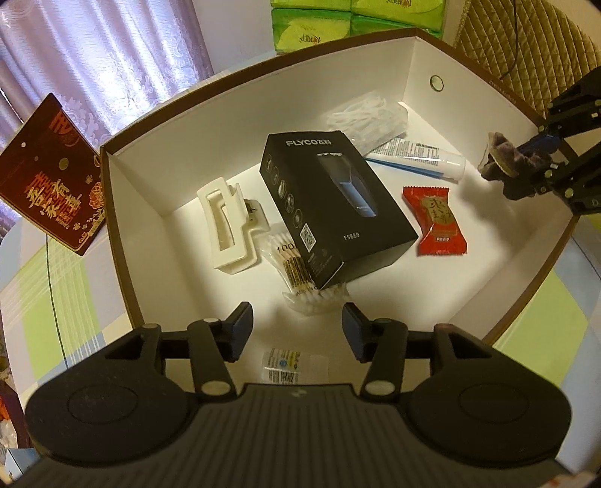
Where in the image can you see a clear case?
(368,118)

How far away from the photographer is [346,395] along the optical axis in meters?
0.058

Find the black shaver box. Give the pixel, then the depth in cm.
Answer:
(331, 207), 19.6 cm

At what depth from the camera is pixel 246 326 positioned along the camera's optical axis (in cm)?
12.9

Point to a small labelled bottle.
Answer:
[286, 366]

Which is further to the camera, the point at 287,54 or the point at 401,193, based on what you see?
the point at 401,193

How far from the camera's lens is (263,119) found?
248 millimetres

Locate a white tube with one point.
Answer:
(421, 156)

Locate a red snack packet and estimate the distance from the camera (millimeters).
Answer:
(438, 222), 226 millimeters

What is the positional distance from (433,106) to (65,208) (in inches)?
17.12

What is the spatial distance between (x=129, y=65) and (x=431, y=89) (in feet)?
3.849

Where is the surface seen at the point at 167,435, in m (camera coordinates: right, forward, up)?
(-0.026, 0.041, -0.039)

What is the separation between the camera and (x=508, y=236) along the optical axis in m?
0.242

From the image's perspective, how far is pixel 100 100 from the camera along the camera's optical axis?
2.881 feet

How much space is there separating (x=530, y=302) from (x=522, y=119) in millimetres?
185

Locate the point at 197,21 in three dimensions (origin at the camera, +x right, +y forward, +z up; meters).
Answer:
(-0.426, 0.850, 0.915)

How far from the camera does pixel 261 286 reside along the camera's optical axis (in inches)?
9.46

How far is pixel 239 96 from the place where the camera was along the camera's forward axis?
21.2cm

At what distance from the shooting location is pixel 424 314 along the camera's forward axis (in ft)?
0.718

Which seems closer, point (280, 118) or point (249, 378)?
point (249, 378)

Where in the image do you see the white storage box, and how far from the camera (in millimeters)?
(421, 71), 270 millimeters

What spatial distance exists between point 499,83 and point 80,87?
4.386 ft

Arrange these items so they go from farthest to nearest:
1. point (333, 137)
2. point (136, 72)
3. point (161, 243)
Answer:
point (136, 72) → point (333, 137) → point (161, 243)
